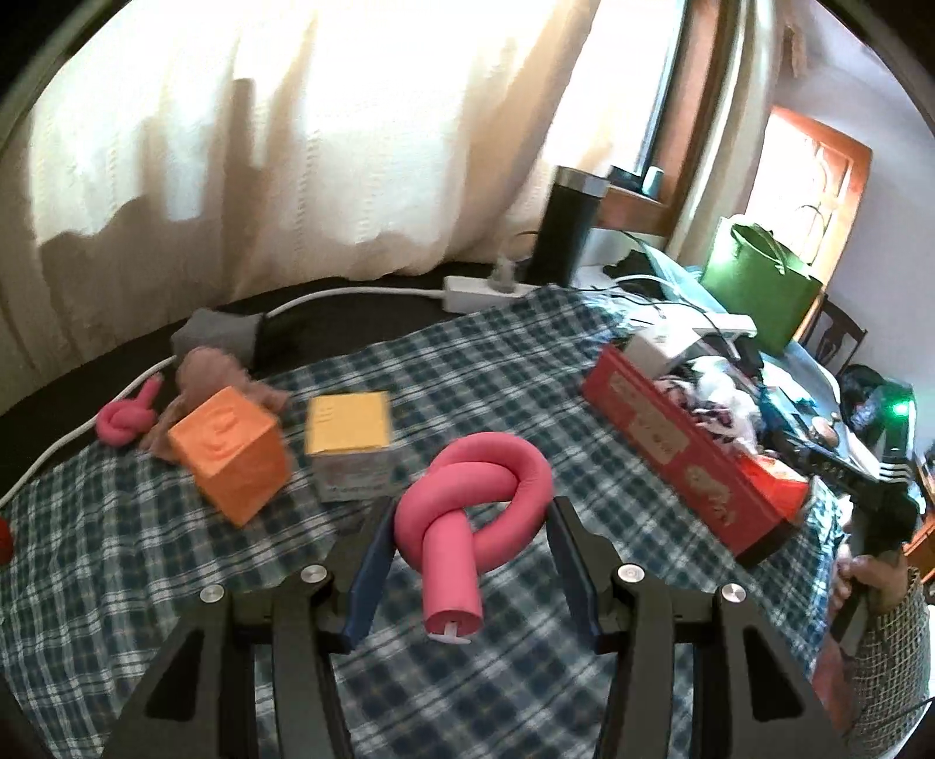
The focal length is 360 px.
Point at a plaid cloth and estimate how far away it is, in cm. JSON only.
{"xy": [518, 689], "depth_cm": 14.5}
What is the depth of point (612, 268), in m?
0.811
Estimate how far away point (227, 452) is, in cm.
15.9
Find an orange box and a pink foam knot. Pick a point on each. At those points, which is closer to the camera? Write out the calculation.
Orange box: pixel (228, 441), depth ≈ 16.4 cm
Pink foam knot: pixel (485, 467), depth ≈ 12.1 cm
Compare the depths: 12.1 < 16.4
Closer to the camera: pink foam knot
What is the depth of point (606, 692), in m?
0.144
